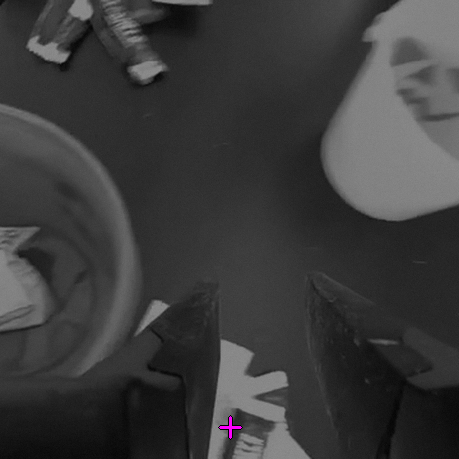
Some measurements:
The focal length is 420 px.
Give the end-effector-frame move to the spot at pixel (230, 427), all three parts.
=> 0.5 cm to the left; 15.2 cm down; 10.2 cm forward.
